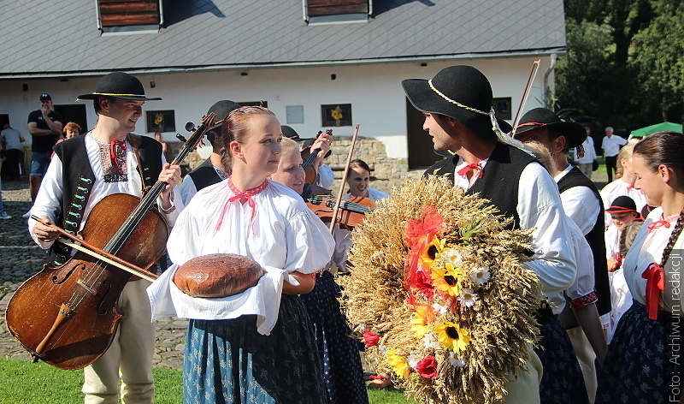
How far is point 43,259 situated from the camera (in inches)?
369

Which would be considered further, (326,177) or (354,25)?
(354,25)

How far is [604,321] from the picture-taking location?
4.24 meters

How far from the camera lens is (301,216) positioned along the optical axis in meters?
2.90

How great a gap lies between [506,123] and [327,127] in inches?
616

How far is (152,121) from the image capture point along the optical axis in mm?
19234

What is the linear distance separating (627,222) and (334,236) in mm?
2401

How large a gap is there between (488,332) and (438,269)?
0.87 feet

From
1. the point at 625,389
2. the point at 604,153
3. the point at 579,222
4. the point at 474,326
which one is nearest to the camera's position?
the point at 474,326

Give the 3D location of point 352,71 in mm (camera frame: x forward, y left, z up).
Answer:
(18516, -286, 3487)

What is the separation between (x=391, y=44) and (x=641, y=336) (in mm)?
15571

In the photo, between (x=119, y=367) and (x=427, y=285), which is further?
(x=119, y=367)

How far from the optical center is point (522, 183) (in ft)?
8.79

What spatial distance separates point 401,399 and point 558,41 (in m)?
14.3

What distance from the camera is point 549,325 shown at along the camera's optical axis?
2.93 m

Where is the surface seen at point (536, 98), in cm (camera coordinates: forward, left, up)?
(1769, -497, 263)

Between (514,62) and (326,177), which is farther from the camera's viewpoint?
(514,62)

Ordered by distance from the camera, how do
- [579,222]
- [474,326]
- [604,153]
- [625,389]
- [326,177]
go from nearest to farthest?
[474,326] < [625,389] < [579,222] < [326,177] < [604,153]

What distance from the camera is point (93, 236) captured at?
3576mm

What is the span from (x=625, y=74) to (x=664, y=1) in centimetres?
394

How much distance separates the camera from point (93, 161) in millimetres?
3861

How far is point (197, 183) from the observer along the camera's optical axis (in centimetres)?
433

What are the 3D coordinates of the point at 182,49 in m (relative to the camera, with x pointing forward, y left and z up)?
(18.64, 4.29, 4.11)
